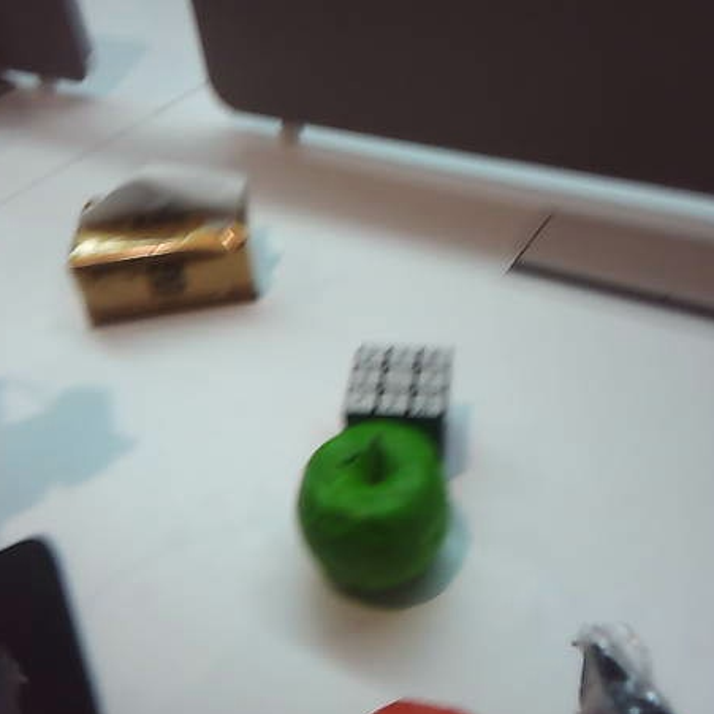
Q: how far forward must the claw go to be level with the apple located at (372, 507)
Use a full sentence.
A: Along the tool axis, the apple located at (372, 507) sits beyond the tool tip by 0.193 meters.
Q: Please say if the black phone is on the left or right of the tool. Use a full sentence.
A: In the photo, the black phone is found to the left of the gripper.
Q: How far is the apple located at (372, 507) laterally from where the fingertips are? Use a full sentence.
A: For the fingers to line up with the apple located at (372, 507), the hand should shift 0.006 meters to the right.
Q: Forward distance along the gripper's axis, fingertips to the black phone? Use a full sentence.
A: To be level with the black phone, the gripper must still advance 0.198 meters.
